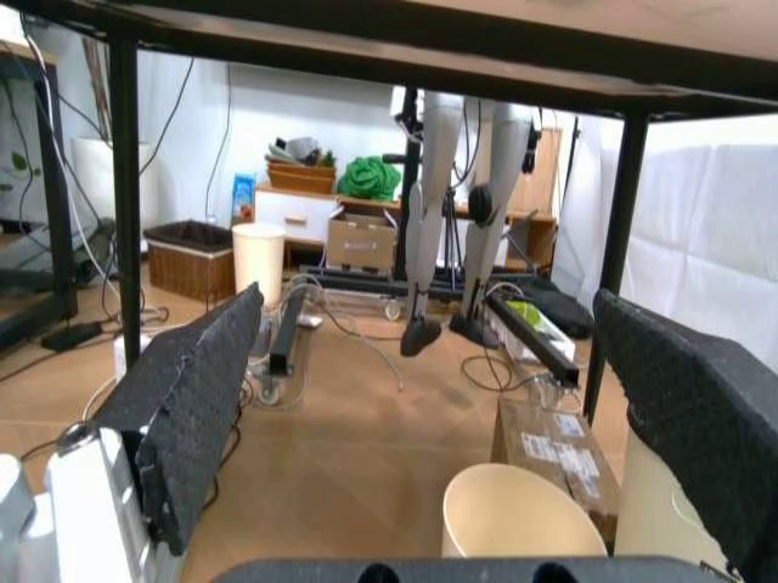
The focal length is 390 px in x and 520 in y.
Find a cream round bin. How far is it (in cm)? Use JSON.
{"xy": [503, 510], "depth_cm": 67.0}
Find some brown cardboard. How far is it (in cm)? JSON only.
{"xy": [360, 239], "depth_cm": 215.6}
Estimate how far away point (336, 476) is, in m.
1.027
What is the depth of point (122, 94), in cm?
81.5
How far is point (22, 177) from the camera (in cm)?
230.6
